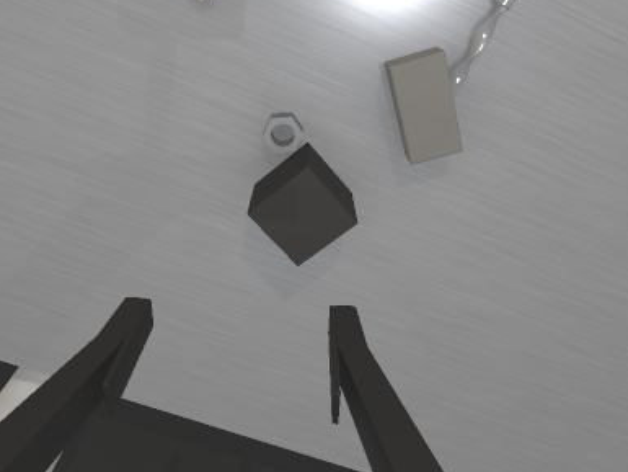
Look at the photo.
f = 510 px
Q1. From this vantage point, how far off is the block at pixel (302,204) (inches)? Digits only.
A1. 13.3

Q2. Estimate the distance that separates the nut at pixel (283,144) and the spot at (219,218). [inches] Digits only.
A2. 3.3

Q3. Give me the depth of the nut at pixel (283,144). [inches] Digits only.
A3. 14.3

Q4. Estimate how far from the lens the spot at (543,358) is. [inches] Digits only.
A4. 18.5

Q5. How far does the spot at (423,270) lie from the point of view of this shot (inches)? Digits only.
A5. 16.7

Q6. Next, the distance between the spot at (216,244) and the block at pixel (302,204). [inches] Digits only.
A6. 4.2

